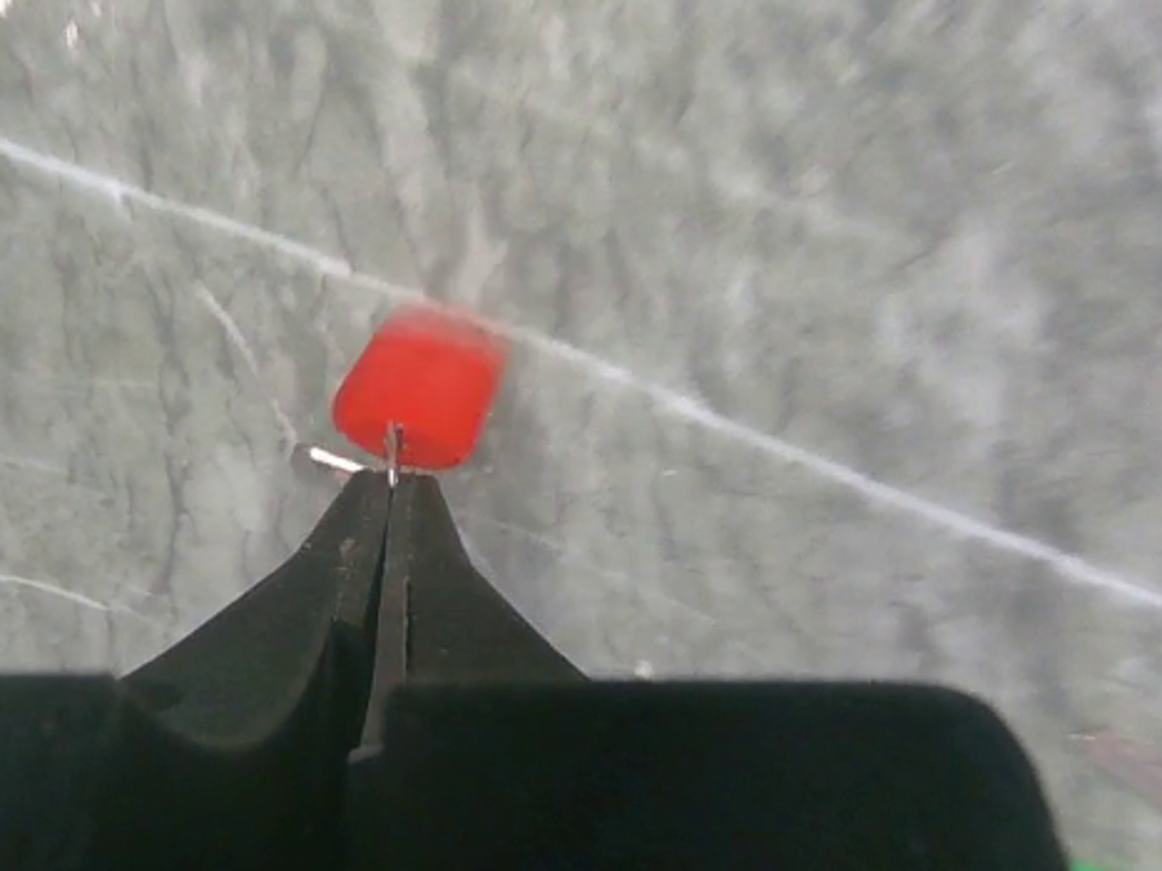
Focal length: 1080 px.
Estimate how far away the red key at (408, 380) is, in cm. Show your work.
Physical size ≈ 2.5 cm
Edges: (356, 359), (487, 413)
Apparent size = √((487 − 356)² + (413 − 359)²) = 142 px
Distance = focal length × physical size / apparent size = 1080 × 2.5 / 142 = 19.0 cm
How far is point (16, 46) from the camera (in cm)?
19.4
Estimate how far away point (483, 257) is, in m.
0.196
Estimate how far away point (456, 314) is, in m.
0.197
